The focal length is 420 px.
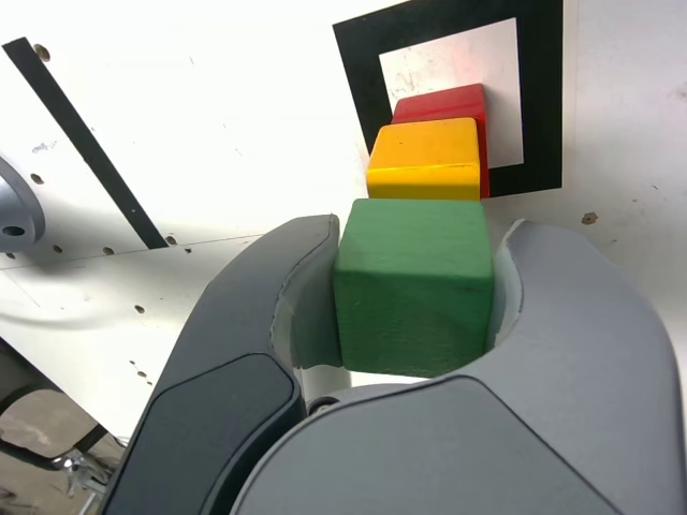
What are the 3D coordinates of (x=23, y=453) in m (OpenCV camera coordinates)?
(-0.842, 0.518, 1.103)

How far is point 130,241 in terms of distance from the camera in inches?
12.63

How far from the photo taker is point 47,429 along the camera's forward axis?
2802 millimetres

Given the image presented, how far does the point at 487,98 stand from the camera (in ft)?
0.662

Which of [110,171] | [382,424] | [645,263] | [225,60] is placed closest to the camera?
[382,424]

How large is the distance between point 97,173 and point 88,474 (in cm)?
349.2

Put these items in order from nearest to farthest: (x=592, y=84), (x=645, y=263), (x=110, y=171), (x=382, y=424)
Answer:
1. (x=382, y=424)
2. (x=592, y=84)
3. (x=645, y=263)
4. (x=110, y=171)

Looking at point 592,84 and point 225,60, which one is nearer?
point 592,84

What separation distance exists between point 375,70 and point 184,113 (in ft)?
0.374

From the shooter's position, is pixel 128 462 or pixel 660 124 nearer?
pixel 128 462

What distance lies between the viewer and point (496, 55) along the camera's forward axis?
0.621 feet

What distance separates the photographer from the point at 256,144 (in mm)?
244

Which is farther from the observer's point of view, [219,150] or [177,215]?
[177,215]

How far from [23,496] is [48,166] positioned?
148.52 inches

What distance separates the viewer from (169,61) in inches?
8.80

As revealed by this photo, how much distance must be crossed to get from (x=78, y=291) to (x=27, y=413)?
3.125m

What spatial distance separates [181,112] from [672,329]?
332mm

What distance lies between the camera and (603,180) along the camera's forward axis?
215 millimetres

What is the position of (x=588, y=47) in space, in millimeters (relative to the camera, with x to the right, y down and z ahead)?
(108, -91, 180)

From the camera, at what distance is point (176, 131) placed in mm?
250

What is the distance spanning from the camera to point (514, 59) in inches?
7.43

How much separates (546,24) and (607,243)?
12.6 centimetres

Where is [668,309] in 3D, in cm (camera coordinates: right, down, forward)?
(20.3, 3.2, 25.6)
